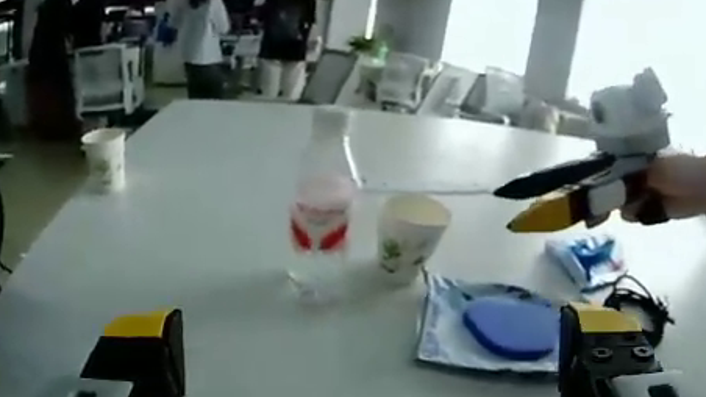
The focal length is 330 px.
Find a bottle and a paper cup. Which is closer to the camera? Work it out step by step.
Bottle: pixel (327, 185), depth: about 24.9 cm
Paper cup: pixel (414, 222), depth: about 32.6 cm
Compare the depths: 24.9 < 32.6
Closer: bottle
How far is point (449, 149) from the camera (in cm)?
83.6
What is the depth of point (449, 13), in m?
4.26
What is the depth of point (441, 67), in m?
3.55
